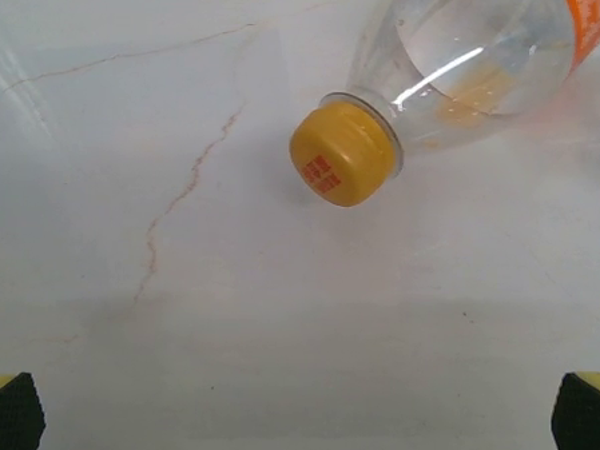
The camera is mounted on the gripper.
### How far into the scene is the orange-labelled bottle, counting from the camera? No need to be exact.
16 cm.

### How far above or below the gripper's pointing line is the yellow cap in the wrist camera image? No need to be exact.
Up by 2 cm.

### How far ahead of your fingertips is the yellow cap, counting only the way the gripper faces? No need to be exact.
7 cm.

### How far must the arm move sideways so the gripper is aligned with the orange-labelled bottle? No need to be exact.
Right by 6 cm.

